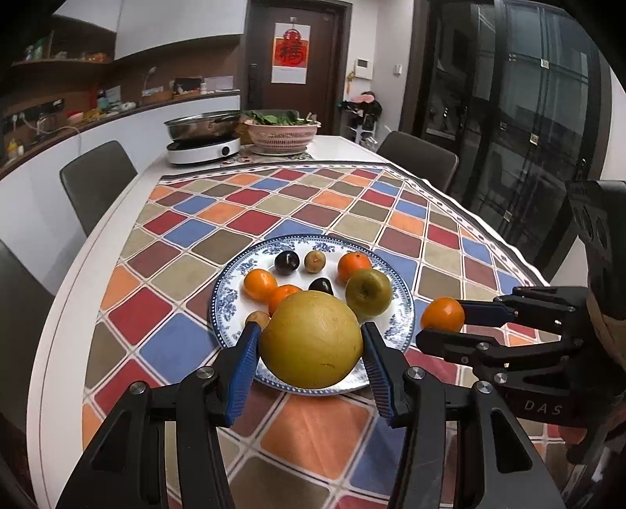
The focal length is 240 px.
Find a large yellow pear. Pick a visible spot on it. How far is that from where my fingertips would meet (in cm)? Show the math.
Where the fingertips would meet: pixel (309, 329), depth ≈ 13.1 cm
Large yellow pear: pixel (312, 342), depth ≈ 9.1 cm
Ahead = object depth - fingertip depth = 9.1 - 13.1 = -4.0 cm
Right of the fingertips ≈ 0.1 cm
Down from the fingertips ≈ -0.5 cm
Straight-line distance = sqrt(ahead^2 + right^2 + down^2) = sqrt((-4.0)^2 + 0.1^2 + (-0.5)^2) = 4.0 cm
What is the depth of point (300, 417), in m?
0.165
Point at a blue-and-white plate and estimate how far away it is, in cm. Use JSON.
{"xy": [231, 306], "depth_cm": 23.4}
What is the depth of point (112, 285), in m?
0.246
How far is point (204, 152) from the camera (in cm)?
58.3
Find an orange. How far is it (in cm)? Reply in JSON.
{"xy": [444, 313], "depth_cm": 13.6}
